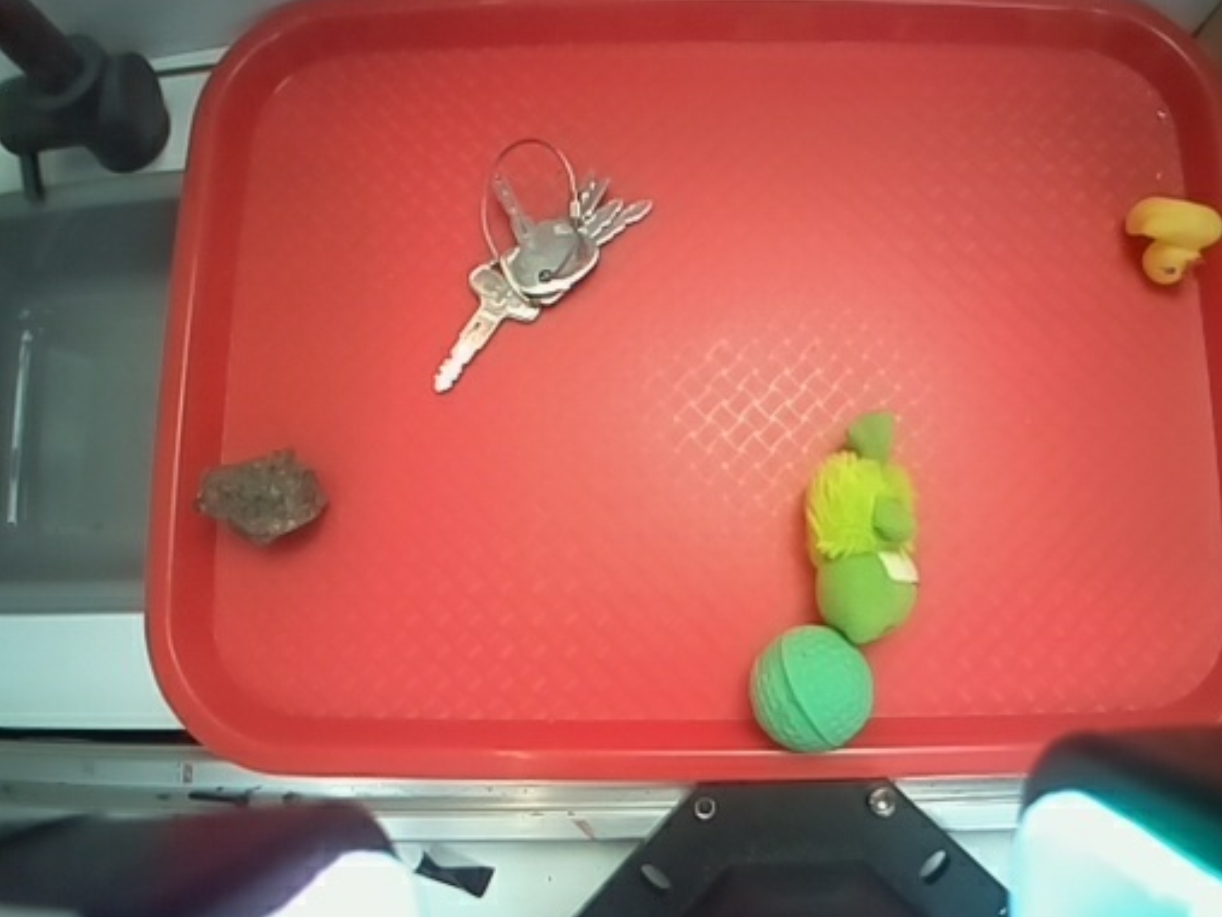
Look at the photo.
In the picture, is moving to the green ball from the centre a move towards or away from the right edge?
towards
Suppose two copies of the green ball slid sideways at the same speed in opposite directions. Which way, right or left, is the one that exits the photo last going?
left
